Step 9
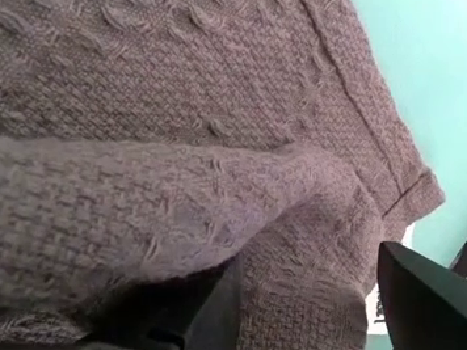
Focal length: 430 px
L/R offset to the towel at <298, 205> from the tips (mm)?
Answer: left by 3mm
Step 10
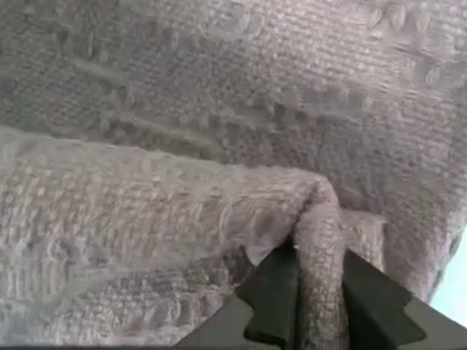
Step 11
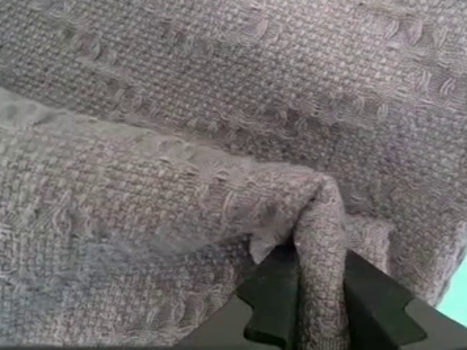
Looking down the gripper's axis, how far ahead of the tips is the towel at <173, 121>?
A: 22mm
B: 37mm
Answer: A
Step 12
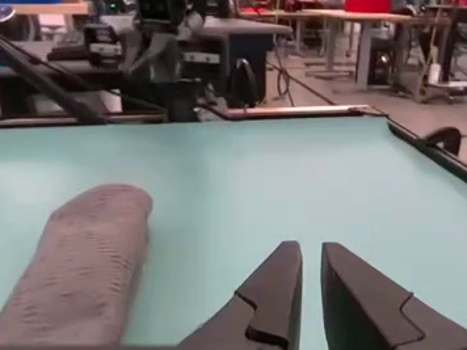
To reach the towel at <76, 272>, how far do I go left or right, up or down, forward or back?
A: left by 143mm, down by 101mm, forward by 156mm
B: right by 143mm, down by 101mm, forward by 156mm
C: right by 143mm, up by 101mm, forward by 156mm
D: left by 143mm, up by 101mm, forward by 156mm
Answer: A
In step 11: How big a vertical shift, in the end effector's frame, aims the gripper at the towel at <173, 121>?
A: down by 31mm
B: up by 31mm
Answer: B
